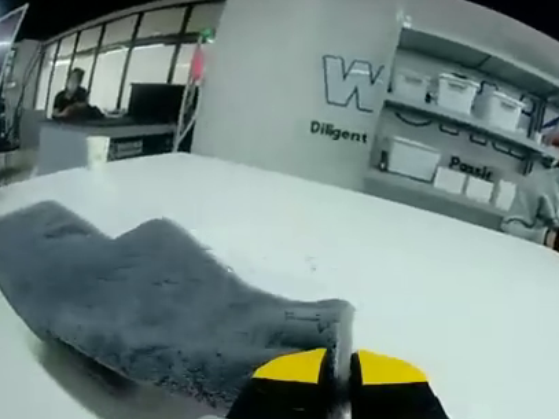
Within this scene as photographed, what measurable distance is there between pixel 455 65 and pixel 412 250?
2.368 metres

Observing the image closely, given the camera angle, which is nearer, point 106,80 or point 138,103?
point 138,103

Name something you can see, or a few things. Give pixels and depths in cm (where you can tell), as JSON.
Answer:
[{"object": "dark grey plush towel", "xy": [157, 309]}, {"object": "white tabletop", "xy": [522, 345], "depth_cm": 23.5}]

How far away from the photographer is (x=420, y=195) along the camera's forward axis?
2.286 meters

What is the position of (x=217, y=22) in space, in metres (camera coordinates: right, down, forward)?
(-0.894, -2.380, 3.140)

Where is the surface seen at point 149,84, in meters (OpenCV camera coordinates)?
(-1.750, -1.598, 3.270)

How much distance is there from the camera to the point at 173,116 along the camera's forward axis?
3.148m

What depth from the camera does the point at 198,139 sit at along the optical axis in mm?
2806

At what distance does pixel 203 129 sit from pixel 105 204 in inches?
96.96

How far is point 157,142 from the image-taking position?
2.583 m

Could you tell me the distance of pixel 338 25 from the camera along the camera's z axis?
7.423ft

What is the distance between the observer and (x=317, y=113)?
2516mm

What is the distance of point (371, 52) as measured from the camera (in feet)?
7.375

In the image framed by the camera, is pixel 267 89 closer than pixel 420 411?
No

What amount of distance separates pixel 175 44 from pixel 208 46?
1.238 metres

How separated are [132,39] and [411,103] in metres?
4.250

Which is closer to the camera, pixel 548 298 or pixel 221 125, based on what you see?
pixel 548 298

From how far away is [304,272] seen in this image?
1.216 ft
